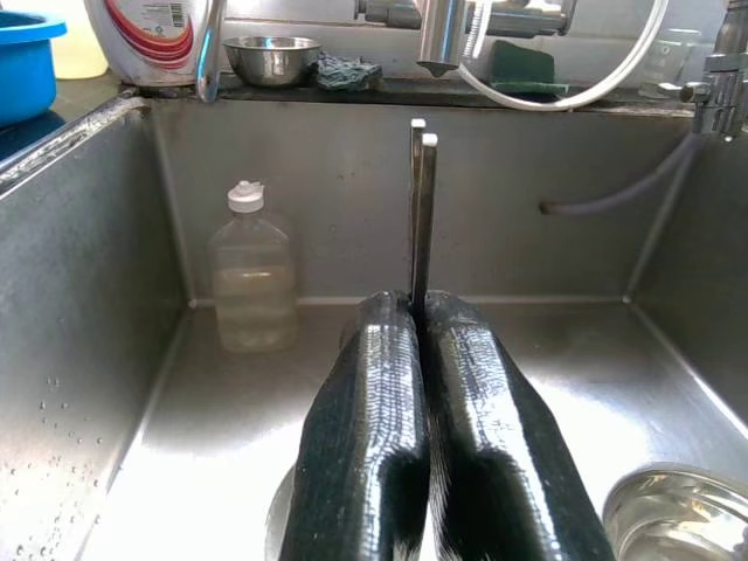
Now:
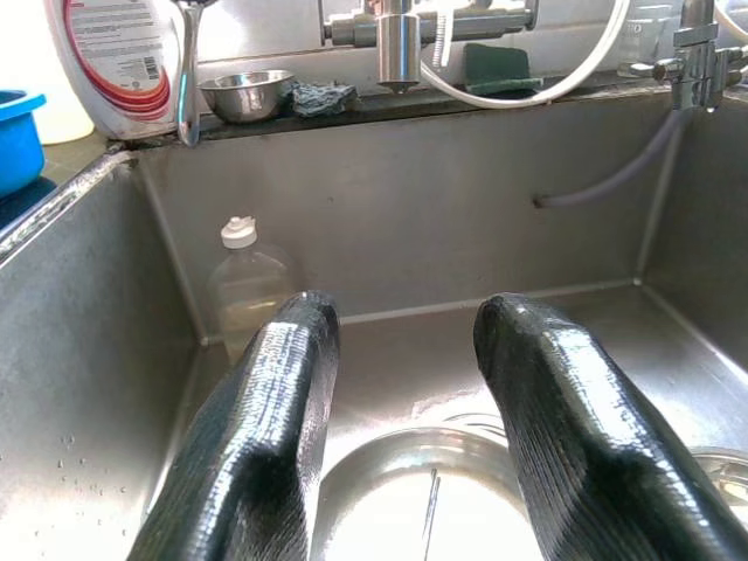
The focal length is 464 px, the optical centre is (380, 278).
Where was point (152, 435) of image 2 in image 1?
[134, 389]
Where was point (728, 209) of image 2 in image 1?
[727, 240]
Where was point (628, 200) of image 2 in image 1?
[630, 218]
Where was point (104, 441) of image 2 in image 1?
[87, 388]
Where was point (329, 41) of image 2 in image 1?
[361, 16]
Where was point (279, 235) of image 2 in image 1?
[284, 206]
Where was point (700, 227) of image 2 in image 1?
[697, 253]
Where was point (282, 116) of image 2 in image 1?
[304, 85]
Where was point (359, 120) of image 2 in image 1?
[381, 101]
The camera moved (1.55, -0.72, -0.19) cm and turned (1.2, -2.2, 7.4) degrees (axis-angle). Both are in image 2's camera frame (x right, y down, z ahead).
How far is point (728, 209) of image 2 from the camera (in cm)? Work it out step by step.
Match in image 1: (727, 240)
Lens distortion: small
Corrected for the turn = (727, 240) rotated by (-1.2, 2.2, -7.4) degrees = (747, 202)
Disparity in x = 747 - 728 = 19 px
Pixels from centre = 747 - 380 = 367 px
Depth = (focal length * move right - pixels from centre * move ahead) / disparity = (464 * 1.55 - 367 * (-0.19)) / 19 = (719.2 - (-69.73)) / 19 = 788.93 / 19 = 41.5 cm
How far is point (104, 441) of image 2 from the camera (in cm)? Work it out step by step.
Match in image 1: (87, 388)
Lens distortion: small
Corrected for the turn = (87, 388) rotated by (-1.2, 2.2, -7.4) degrees = (126, 431)
Disparity in x = 126 - 104 = 22 px
Pixels from centre = 126 - 380 = -254 px
Depth = (focal length * move right - pixels from centre * move ahead) / disparity = (464 * 1.55 - (-254) * (-0.19)) / 22 = (719.2 - 48.26) / 22 = 670.94 / 22 = 30.5 cm
